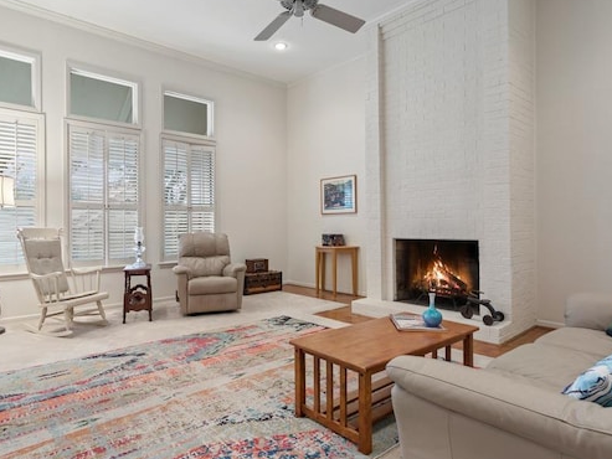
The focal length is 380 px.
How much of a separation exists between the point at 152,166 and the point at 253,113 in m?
2.13

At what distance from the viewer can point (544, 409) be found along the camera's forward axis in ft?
3.40

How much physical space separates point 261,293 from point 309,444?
418 cm

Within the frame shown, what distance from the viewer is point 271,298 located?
18.6ft

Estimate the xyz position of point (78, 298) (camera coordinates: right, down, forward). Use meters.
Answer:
(-2.45, 0.74, 3.92)

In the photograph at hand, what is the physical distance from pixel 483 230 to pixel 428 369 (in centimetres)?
303

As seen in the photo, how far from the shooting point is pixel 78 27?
15.2 feet

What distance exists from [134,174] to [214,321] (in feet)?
7.97

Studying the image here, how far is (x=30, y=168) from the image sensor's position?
4.31 metres

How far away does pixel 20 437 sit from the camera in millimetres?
1967

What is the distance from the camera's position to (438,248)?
460 cm

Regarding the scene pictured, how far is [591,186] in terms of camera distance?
3.86 metres

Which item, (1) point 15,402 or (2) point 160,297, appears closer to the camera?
(1) point 15,402

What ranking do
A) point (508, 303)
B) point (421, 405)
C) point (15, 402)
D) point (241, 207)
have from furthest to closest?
1. point (241, 207)
2. point (508, 303)
3. point (15, 402)
4. point (421, 405)

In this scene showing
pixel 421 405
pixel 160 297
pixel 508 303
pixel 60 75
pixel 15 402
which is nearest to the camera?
pixel 421 405

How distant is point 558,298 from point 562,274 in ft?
0.83

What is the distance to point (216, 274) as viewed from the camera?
506 centimetres

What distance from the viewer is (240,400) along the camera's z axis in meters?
2.40

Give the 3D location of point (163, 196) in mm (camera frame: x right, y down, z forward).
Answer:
(-2111, -484, 5424)

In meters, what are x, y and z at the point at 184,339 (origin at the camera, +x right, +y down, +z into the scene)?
(-1.20, 1.08, 3.64)

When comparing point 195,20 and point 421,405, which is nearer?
point 421,405

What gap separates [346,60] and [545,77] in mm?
2841

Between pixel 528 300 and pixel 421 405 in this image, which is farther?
pixel 528 300
